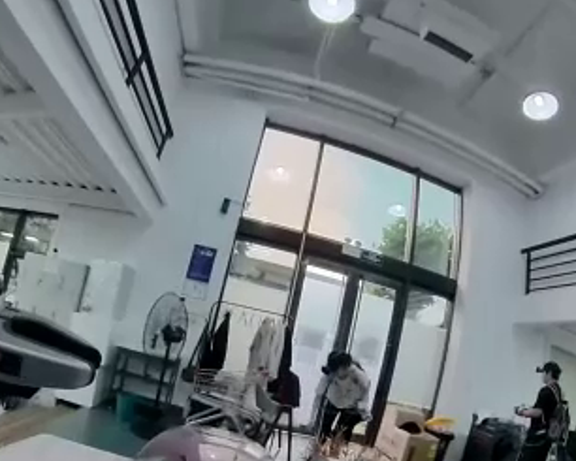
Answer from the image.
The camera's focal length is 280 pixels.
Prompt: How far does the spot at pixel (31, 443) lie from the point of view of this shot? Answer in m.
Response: It's roughly 0.450m from the lens.

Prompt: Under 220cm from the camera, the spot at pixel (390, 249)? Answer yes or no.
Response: no

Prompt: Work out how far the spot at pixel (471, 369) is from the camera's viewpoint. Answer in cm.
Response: Looks like 364.2cm.

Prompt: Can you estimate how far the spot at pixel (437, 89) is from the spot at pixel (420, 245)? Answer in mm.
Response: I get 2609mm.

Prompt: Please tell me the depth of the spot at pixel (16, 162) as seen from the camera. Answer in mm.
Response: The spot at pixel (16, 162) sits about 2849mm away.

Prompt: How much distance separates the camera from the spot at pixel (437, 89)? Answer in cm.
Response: About 463.0cm.

